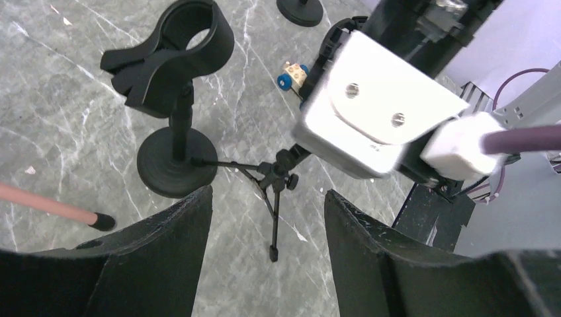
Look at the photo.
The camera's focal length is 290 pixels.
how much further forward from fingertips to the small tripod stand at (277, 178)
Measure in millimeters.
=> 123 millimeters
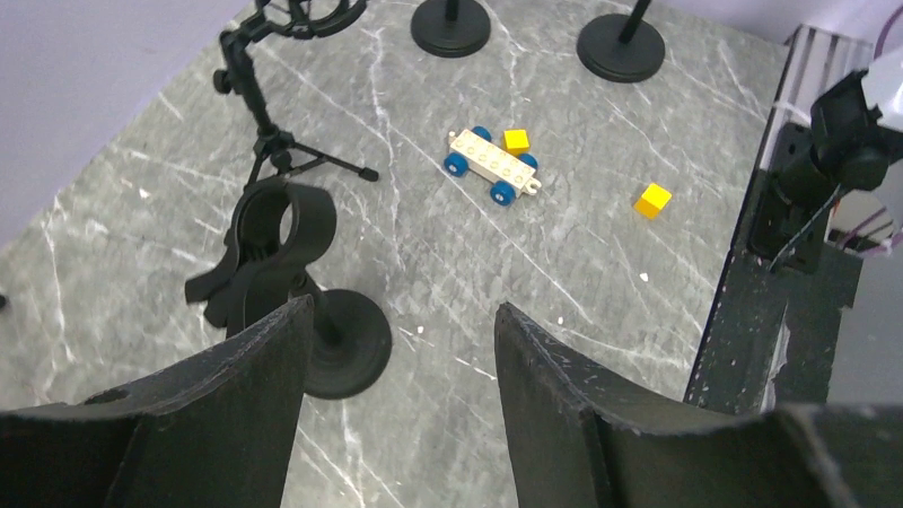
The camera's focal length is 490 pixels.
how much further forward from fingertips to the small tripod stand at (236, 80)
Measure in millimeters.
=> 297 millimeters
